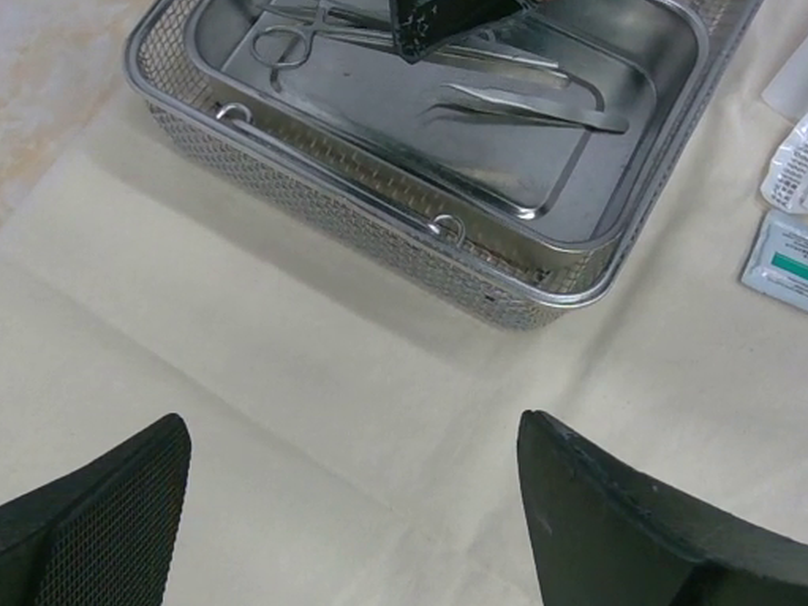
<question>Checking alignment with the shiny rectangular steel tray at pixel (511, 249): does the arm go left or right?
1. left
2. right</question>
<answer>2.</answer>
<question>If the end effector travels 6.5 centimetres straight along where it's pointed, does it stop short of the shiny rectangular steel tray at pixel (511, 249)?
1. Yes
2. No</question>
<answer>1.</answer>
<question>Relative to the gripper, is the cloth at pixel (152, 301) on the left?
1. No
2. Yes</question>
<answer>2.</answer>
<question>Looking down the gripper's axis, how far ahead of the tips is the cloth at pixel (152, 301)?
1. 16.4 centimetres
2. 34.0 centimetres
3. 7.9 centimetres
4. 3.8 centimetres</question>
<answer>1.</answer>
